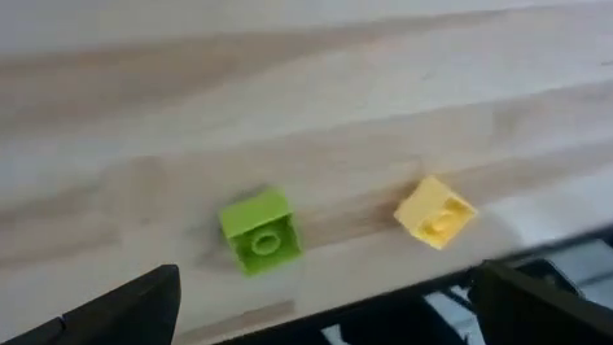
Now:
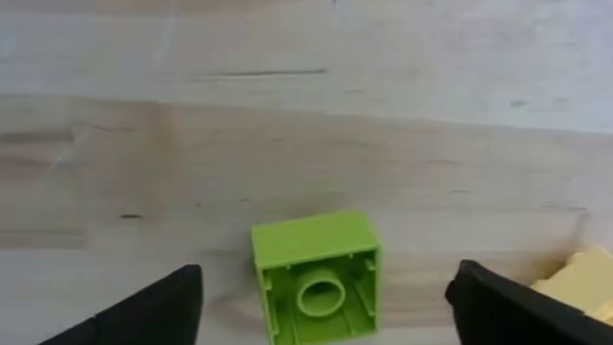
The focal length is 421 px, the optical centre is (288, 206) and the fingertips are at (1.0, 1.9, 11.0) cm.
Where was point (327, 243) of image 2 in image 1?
[262, 215]
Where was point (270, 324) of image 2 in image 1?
[240, 264]
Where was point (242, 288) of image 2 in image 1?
[219, 245]
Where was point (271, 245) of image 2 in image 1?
[232, 222]
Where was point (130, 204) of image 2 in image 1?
[142, 213]
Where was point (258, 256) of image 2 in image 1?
[226, 230]
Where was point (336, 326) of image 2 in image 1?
[279, 257]
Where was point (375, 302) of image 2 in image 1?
[296, 241]
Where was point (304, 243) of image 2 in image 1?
[250, 217]
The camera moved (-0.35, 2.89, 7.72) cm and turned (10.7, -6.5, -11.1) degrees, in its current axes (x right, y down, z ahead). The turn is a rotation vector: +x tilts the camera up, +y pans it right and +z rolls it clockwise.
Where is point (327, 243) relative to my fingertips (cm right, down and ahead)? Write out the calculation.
In image 1: (262, 215)
Lens distortion: small
With the camera's turn undone = (262, 215) rotated by (-10.7, 6.5, 11.1) degrees = (301, 294)
Parallax in y = 294 - 243 = 51 px
Pixels from centre = 294 - 206 = 88 px
Depth = (focal length × move down - pixels from centre × move ahead) / parallax = (421 × 2.89 - 88 × 7.72) / 51 = (1216.69 - 679.36) / 51 = 537.33 / 51 = 10.5 cm
Right of the camera = (x - centre x) × depth / focal length = (327 - 288) × 10.5 / 421 = 1.0 cm
Down from the camera = (y - centre y) × depth / focal length = (243 - 206) × 10.5 / 421 = 0.9 cm
From the fingertips = (right, down, depth) - fingertips = (1.0, 0.9, 10.5) - (1.0, 1.9, 11.0) = (0.0, -1.0, -0.5) cm
If I closed now, would that point be between the fingertips? maybe
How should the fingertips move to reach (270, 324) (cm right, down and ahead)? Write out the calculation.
In image 1: (240, 264)
Lens distortion: small, but the parallax is too slight for a reliable depth
Depth ≈ 11.0 cm
Right of the camera = (x - centre x) × depth / focal length = (270 - 288) × 11.0 / 421 = -0.5 cm
Down from the camera = (y - centre y) × depth / focal length = (324 - 206) × 11.0 / 421 = 3.1 cm
From the fingertips = (right, down, depth) - fingertips = (-0.5, 3.1, 11.0) - (1.0, 1.9, 11.0) = (-1.5, 1.2, 0.0) cm
If I closed now, would that point be between the fingertips? maybe
